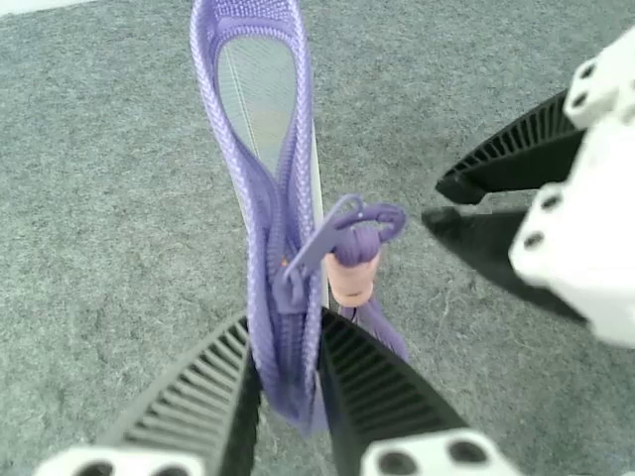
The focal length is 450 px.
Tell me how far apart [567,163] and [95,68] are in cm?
37.1

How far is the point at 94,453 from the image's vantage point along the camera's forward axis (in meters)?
0.072

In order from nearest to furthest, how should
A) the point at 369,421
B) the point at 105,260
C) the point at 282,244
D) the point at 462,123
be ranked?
the point at 369,421 → the point at 282,244 → the point at 105,260 → the point at 462,123

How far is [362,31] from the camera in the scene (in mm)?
439

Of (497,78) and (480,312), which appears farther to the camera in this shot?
(497,78)

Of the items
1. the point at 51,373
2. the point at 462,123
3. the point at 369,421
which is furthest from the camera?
the point at 462,123

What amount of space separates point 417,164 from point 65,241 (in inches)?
10.83

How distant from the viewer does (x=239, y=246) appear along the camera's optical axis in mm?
326

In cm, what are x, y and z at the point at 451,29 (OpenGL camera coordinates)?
(13.8, 21.4, -45.8)

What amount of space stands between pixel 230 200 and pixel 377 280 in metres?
0.126

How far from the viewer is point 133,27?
15.77 inches

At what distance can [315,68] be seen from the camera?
1.345 feet

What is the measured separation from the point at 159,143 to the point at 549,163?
0.293 meters

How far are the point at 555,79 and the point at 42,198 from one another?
1.536 feet

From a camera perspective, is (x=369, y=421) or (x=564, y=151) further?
(x=564, y=151)

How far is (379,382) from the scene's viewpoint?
0.316ft

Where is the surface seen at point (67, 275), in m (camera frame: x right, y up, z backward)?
(-0.166, -0.024, -0.300)

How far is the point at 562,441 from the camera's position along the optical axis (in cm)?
29.9

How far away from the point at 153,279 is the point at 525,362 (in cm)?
26.6

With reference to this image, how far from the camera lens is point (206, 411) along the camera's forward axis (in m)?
0.087

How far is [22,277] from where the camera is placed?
0.295 m

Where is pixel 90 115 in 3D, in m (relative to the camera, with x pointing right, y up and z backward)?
(-0.178, 0.097, -0.355)

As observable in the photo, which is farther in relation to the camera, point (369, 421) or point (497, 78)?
point (497, 78)
